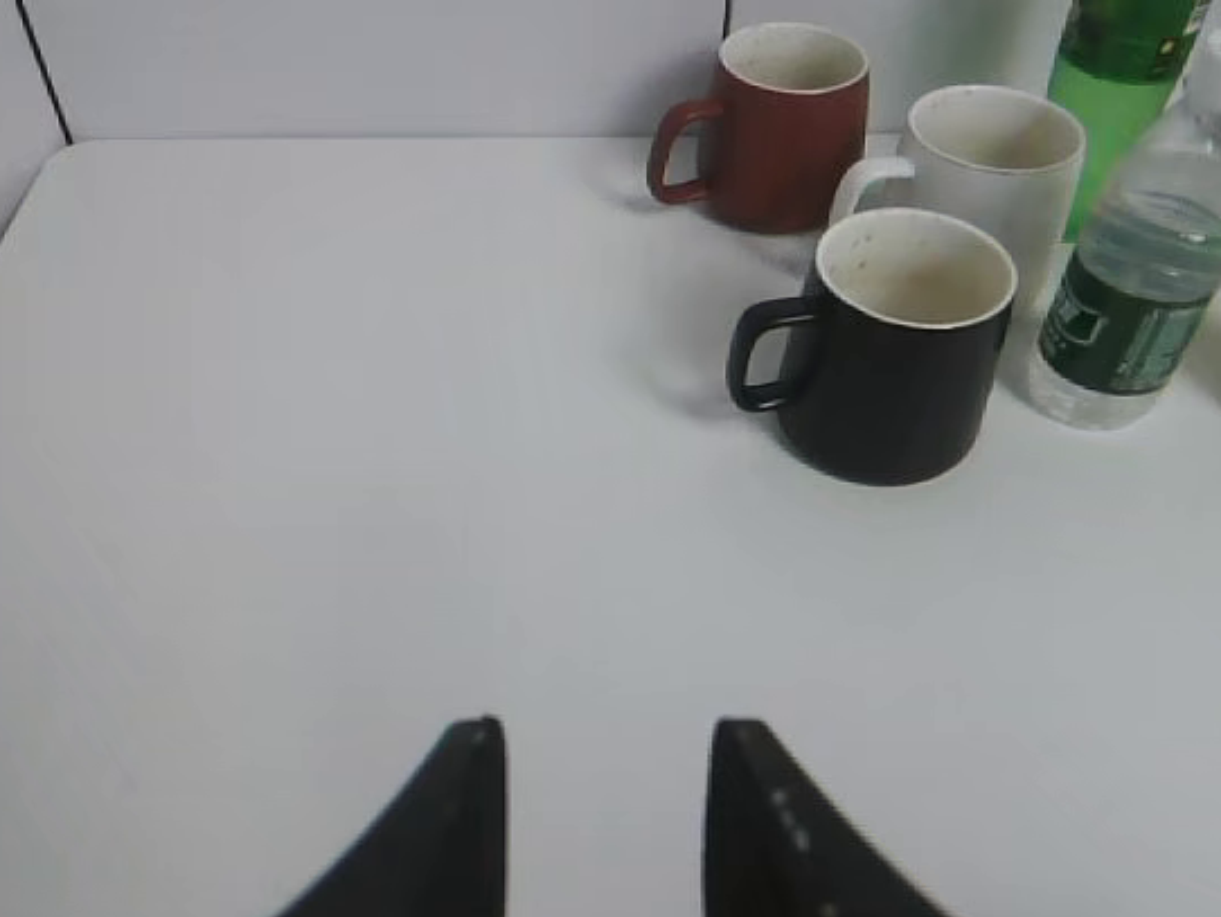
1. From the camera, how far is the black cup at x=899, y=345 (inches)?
17.0 inches
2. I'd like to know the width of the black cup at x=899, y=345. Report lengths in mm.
103 millimeters
